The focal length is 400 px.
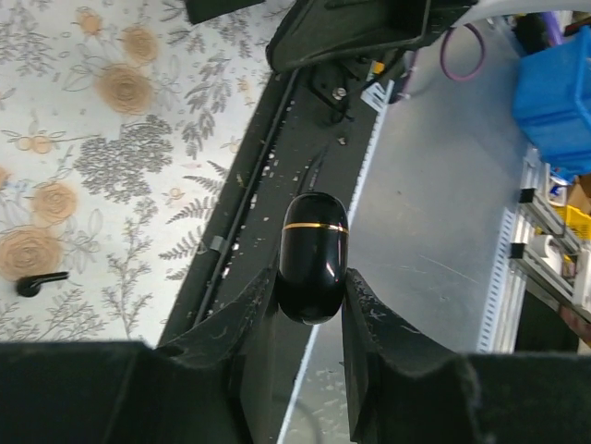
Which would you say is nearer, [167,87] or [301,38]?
[301,38]

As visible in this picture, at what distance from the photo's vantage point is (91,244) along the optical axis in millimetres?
312

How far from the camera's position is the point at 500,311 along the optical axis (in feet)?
2.203

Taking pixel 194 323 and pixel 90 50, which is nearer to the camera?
pixel 90 50

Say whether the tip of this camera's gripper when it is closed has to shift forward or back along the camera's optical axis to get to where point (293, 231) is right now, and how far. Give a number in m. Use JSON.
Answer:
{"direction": "back", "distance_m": 0.024}

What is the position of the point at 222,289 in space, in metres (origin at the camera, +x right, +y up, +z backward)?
(-0.068, -0.063, -0.373)

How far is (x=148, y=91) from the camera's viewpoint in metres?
0.341

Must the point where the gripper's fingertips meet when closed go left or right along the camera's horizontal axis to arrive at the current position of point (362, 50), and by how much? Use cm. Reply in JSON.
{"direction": "right", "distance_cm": 2.7}

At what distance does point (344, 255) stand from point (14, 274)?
0.265 metres

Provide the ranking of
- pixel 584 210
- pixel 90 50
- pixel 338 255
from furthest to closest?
1. pixel 584 210
2. pixel 90 50
3. pixel 338 255

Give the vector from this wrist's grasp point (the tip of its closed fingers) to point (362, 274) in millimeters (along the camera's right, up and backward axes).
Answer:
(76, -43, -328)

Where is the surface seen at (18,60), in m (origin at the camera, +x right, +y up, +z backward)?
(-0.196, 0.114, -0.290)

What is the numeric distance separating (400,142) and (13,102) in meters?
0.416

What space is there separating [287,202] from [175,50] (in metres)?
0.174

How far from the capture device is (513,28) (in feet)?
2.383

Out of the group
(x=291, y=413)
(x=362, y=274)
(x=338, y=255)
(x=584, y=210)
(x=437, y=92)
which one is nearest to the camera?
(x=338, y=255)

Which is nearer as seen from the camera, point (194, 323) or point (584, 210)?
point (194, 323)

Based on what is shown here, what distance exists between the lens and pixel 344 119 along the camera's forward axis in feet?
1.526

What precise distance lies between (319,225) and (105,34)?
297mm

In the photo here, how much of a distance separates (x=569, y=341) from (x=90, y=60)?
1035 millimetres

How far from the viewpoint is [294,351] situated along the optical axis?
0.414 meters

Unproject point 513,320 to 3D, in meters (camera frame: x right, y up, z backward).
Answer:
(0.399, -0.180, -0.700)

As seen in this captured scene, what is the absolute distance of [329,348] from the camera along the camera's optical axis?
443 mm

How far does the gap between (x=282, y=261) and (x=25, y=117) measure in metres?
0.264

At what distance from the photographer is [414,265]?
0.535m

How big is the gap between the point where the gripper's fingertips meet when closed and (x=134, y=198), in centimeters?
23.2

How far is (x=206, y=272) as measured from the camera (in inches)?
14.52
